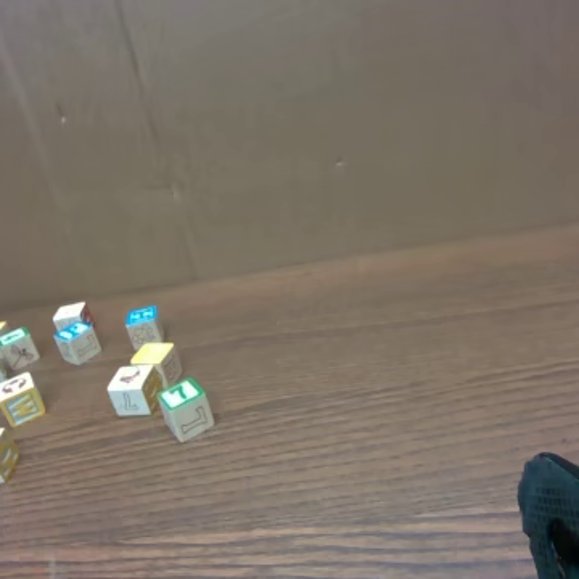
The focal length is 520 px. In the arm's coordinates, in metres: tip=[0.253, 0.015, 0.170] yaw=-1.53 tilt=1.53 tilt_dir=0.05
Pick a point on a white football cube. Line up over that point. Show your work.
White football cube: pixel (135, 385)
Spot straight below the gripper: below the picture
Gap right in the picture ≈ -0.145 m
Gap up in the picture ≈ 0.265 m
Picture right, in the arm's axes = (cos(yaw), sin(yaw)) = (cos(-1.53), sin(-1.53)) = (0.041, -0.999)
Picture up, in the arm's axes = (-sin(yaw), cos(yaw)) = (0.999, 0.041)
Move = gap right * picture right + gap up * picture up = -0.145 * (0.041, -0.999) + 0.265 * (0.999, 0.041) = (0.259, 0.156) m
New position = tip + move = (0.253, 0.015) + (0.259, 0.156) = (0.512, 0.171) m
Distance to move = sqrt(0.259^2 + 0.156^2) = 0.302 m
Lined up to begin with (within 0.02 m)? 0.302 >= 0.02, so no
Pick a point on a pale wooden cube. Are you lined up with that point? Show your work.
Pale wooden cube: pixel (185, 402)
Spot straight below the gripper: below the picture
Gap right in the picture ≈ -0.099 m
Gap up in the picture ≈ 0.233 m
Picture right, in the arm's axes = (cos(yaw), sin(yaw)) = (cos(-1.53), sin(-1.53)) = (0.041, -0.999)
Picture up, in the arm's axes = (-sin(yaw), cos(yaw)) = (0.999, 0.041)
Move = gap right * picture right + gap up * picture up = -0.099 * (0.041, -0.999) + 0.233 * (0.999, 0.041) = (0.229, 0.108) m
New position = tip + move = (0.253, 0.015) + (0.229, 0.108) = (0.482, 0.123) m
Distance to move = sqrt(0.229^2 + 0.108^2) = 0.253 m
Lined up (within 0.02 m)? 0.253 >= 0.02, so no
